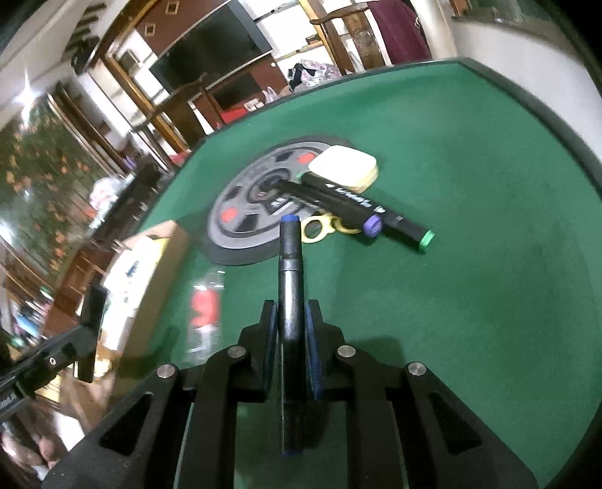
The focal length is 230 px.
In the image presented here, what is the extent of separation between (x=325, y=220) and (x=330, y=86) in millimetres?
481

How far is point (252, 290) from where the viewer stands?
0.654ft

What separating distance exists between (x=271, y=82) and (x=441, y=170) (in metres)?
2.20

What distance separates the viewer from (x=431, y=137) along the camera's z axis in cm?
20.6

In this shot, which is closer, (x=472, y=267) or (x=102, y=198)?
(x=472, y=267)

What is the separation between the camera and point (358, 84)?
410 millimetres

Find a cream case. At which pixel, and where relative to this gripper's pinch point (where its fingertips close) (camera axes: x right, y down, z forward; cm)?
(344, 166), offset (5.2, -11.6, 8.2)

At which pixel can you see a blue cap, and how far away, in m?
(290, 256), 0.133 m

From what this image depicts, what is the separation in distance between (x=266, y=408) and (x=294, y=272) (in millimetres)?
96

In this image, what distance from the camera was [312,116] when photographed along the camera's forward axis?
1.273 feet

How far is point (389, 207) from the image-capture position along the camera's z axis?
0.594ft

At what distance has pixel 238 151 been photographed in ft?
1.46

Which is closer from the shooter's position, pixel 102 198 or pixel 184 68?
pixel 102 198

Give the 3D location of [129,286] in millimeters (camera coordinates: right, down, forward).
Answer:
(-224, 53, 268)

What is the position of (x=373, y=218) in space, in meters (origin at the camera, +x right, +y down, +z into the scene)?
(0.060, -0.022, 0.159)

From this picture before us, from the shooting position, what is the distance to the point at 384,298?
0.14 m

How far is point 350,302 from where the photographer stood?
15.0cm

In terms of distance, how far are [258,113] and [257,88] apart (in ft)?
5.63

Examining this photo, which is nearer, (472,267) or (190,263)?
(472,267)

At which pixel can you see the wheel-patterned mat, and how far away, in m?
(241,226), 0.267 m
